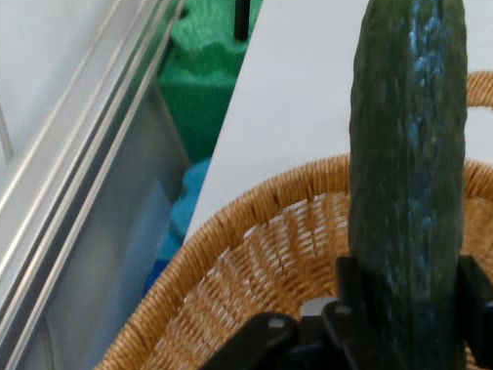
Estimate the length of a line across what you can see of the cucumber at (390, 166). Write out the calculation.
True size: about 3.1 cm
Opposite edges: (349, 166), (462, 167)
Size in pixels = sqrt((462 - 349)^2 + (167 - 166)^2) = 113 px
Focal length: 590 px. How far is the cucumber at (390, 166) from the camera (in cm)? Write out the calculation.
Distance = focal length * true size / size in pixels = 590 * 3.1 / 113 = 16.2 cm
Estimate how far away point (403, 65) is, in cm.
14.9
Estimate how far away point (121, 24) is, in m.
0.647
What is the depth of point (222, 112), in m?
0.730
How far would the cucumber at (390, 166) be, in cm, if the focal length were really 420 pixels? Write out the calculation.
Distance = focal length * true size / size in pixels = 420 * 3.1 / 113 = 11.5 cm
